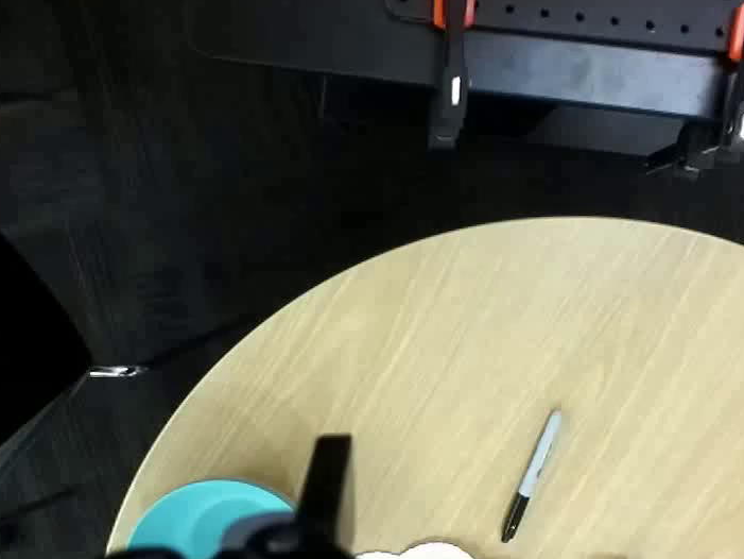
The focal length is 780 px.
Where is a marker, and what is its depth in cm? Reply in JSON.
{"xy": [552, 422], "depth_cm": 71.5}
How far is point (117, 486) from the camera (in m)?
1.467
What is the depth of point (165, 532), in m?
0.699
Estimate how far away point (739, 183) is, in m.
1.423
